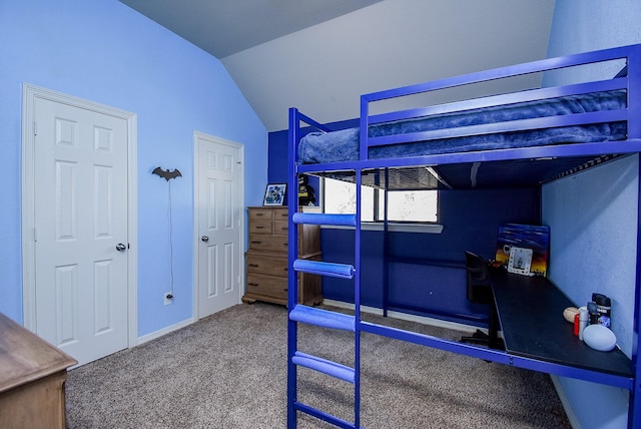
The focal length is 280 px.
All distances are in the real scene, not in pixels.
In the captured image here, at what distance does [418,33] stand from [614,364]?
269 centimetres

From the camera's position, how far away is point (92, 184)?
232cm

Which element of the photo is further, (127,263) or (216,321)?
(216,321)

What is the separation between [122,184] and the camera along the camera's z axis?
2.52 metres

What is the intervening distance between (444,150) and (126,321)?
9.60ft

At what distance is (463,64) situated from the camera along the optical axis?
269 centimetres

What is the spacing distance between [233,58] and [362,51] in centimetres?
157

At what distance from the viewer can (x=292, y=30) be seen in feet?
9.53

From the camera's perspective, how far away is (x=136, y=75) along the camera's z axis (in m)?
2.62

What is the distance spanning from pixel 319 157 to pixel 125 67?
2.25m

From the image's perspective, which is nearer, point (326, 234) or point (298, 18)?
point (298, 18)

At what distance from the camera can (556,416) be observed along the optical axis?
174 cm

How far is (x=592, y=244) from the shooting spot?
4.74 feet

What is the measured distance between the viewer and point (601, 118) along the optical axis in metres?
0.94

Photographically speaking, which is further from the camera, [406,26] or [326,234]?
[326,234]

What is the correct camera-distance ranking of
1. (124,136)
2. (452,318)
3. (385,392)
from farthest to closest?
1. (452,318)
2. (124,136)
3. (385,392)

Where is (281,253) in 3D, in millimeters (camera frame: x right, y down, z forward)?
(-487, 487, 3572)

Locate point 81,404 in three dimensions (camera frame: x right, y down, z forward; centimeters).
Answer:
(-153, 121, 181)

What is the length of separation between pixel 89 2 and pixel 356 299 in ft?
10.0

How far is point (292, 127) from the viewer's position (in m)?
1.57

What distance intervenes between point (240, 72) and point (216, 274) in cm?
252

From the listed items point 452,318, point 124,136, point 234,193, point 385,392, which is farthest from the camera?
point 234,193

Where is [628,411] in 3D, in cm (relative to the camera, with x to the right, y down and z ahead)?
(106, 68, 97)
